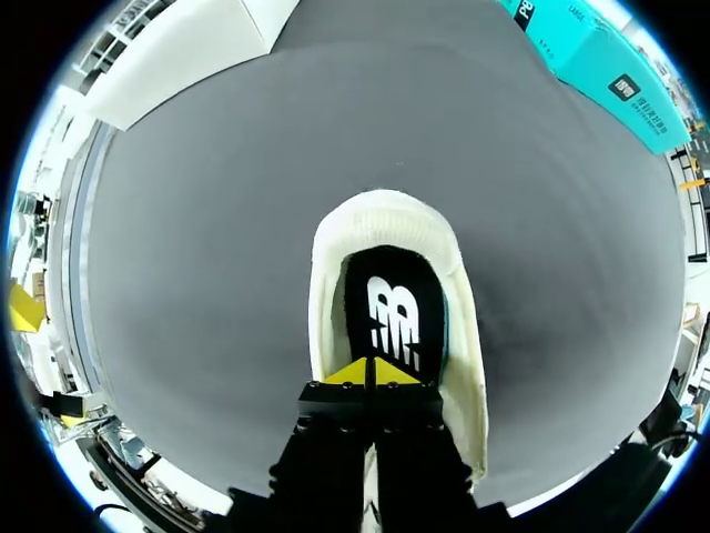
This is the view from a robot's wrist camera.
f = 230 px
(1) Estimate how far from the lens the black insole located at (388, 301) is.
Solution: about 12 centimetres
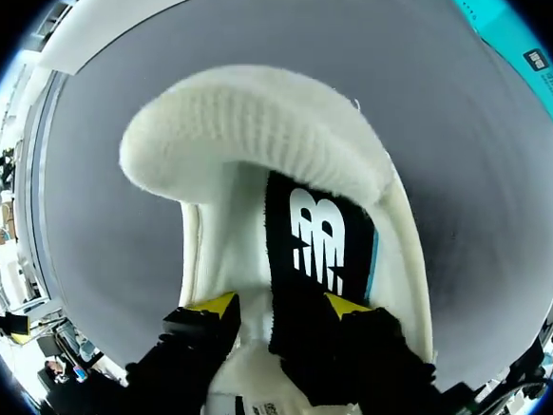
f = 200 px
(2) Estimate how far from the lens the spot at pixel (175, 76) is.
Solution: about 15 centimetres
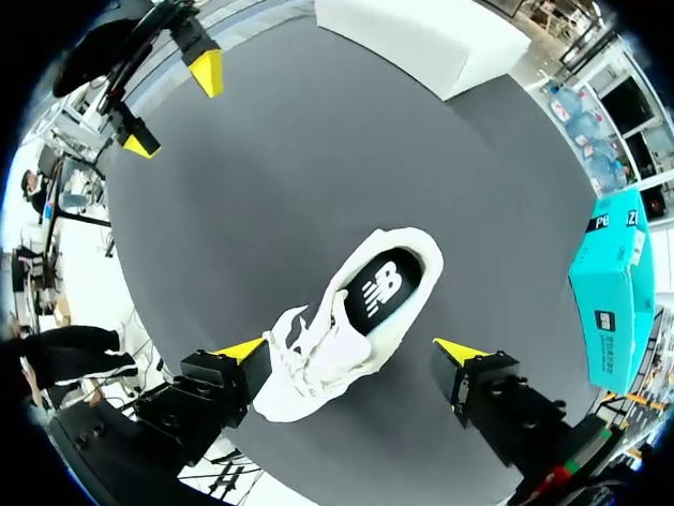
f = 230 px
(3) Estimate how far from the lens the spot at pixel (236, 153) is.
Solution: about 30 centimetres
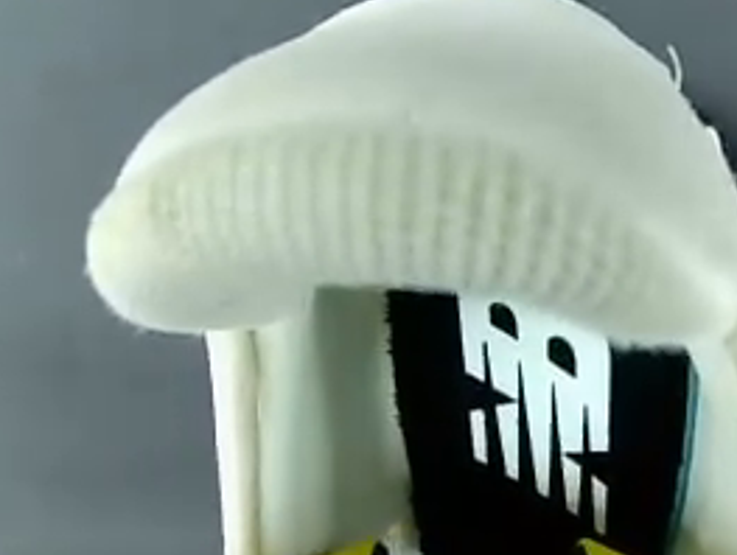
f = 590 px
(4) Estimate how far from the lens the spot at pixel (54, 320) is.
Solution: about 19 centimetres
